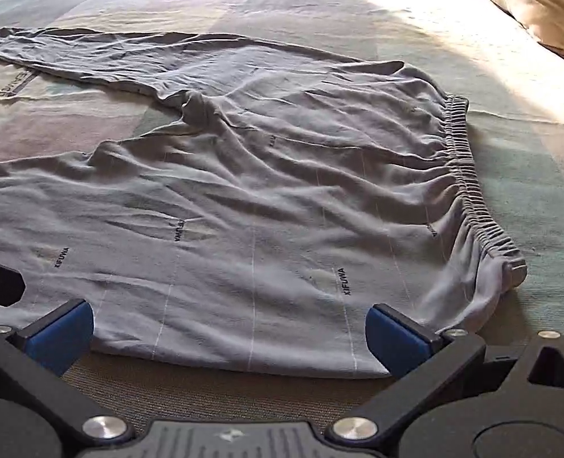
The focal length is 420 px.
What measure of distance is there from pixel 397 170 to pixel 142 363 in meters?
0.237

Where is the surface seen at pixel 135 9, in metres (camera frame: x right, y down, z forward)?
(-0.260, -0.402, 0.670)

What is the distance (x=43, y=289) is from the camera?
242 mm

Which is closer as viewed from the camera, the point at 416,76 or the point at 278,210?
the point at 278,210

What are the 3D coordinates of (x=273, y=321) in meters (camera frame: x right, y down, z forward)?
(-0.004, 0.053, 0.238)

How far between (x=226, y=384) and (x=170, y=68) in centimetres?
40.8

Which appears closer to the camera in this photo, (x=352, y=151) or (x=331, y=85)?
(x=352, y=151)

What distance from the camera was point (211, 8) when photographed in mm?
655

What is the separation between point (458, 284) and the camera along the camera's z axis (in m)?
0.251

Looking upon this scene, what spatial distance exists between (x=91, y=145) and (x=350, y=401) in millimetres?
312

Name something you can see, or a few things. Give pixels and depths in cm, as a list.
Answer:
- elastic waistband (467,180): 31.2 cm

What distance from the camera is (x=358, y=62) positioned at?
49.0 centimetres

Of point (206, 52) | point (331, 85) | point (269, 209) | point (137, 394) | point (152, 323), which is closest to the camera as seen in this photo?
point (137, 394)

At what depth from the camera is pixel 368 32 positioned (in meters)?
0.577

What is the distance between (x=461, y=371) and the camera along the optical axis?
7.8 centimetres

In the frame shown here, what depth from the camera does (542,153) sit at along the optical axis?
1.208ft

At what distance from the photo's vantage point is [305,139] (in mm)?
359

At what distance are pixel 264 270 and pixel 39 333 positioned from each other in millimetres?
179
